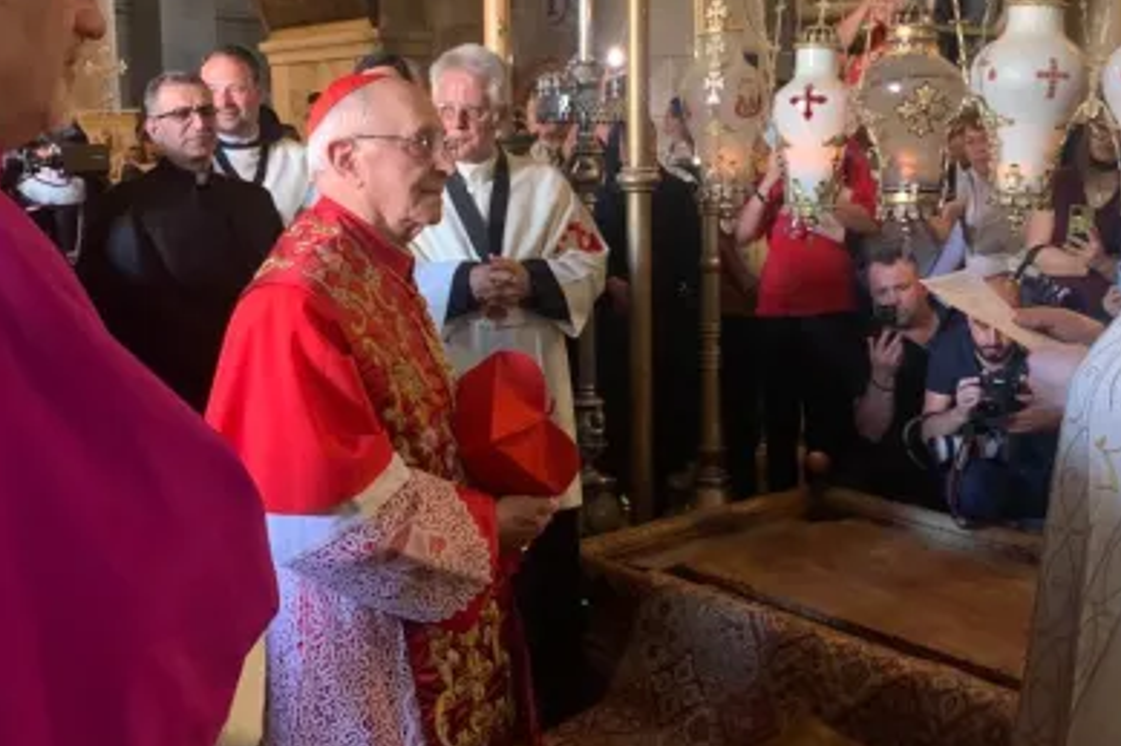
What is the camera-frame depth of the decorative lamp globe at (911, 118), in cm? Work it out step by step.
Edges: (933, 24), (883, 206)
Physical size parallel to the image plane ≈ 34.8 cm
Size in pixels = √((933 − 883)² + (206 − 24)²) = 189 px
Focal length ≈ 1290 px
Depth = focal length × physical size ÷ size in pixels = 1290 × 34.8 ÷ 189 = 237.5 cm
